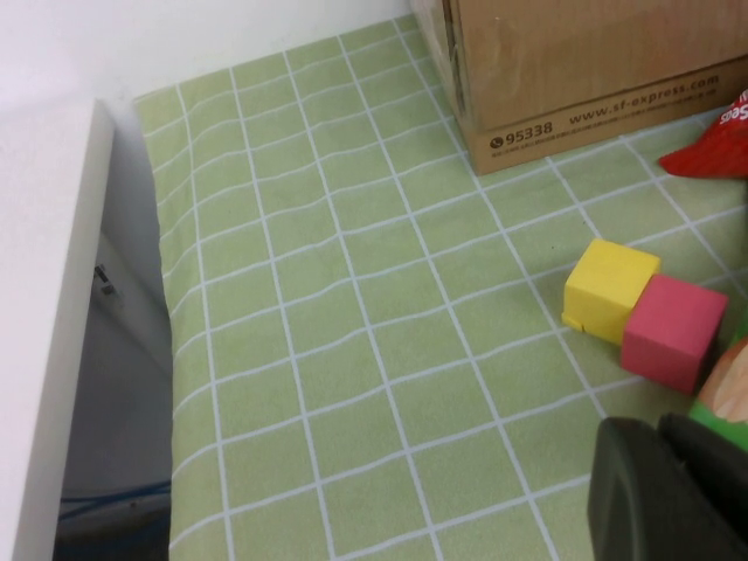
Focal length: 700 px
1. Can you measure the green checked cloth at x=388, y=397 to the pink cube at x=671, y=330?
144 mm
2. For a two-finger grasp, how wide is the yellow cube at x=605, y=283?
35 mm
3. Camera distance of the pink cube at x=671, y=330?
330 mm
